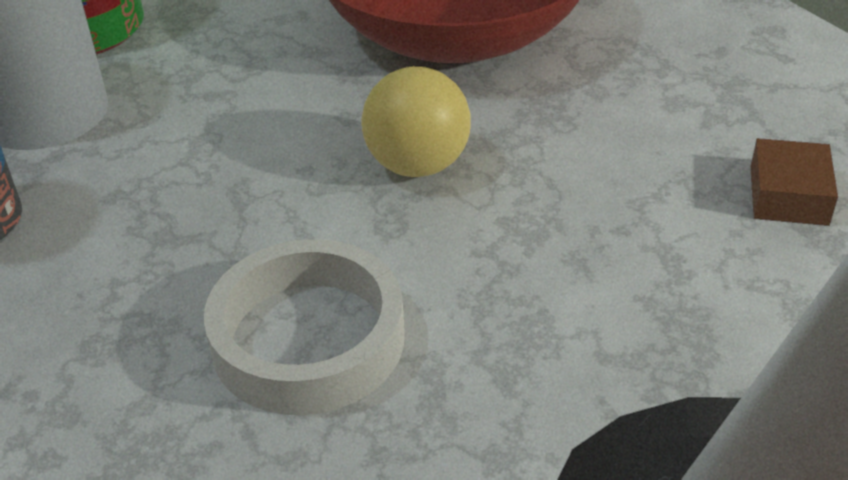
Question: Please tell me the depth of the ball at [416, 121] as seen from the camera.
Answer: about 584 mm

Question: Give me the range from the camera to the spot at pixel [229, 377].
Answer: about 501 mm

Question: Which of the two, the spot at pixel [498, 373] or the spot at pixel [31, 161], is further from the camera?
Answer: the spot at pixel [31, 161]

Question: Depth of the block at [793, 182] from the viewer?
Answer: about 581 mm

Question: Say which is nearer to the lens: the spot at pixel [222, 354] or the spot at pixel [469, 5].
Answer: the spot at pixel [222, 354]

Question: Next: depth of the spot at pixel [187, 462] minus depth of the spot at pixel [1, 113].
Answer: about -161 mm

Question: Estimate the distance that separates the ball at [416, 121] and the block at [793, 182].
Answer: about 206 mm

